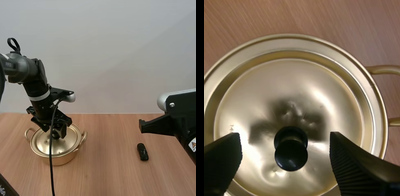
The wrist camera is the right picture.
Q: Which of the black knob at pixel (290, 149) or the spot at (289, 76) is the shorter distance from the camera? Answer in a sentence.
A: Of the black knob at pixel (290, 149) and the spot at (289, 76), nearest the camera position is the black knob at pixel (290, 149).
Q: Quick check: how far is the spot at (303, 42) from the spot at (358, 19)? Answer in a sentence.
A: The 3D distance between the spot at (303, 42) and the spot at (358, 19) comes to 10.3cm.
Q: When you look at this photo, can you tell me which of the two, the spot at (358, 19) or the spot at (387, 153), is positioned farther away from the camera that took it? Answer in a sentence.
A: Between the spot at (358, 19) and the spot at (387, 153), the more distant from the lens is the spot at (387, 153).
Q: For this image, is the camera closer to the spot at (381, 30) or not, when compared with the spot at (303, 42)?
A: no
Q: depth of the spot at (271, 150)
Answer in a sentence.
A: The camera sees the spot at (271, 150) at a depth of 13.6cm.
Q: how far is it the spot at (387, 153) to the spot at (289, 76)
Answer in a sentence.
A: Taking depth into account, the spot at (387, 153) and the spot at (289, 76) are 18.1cm apart.
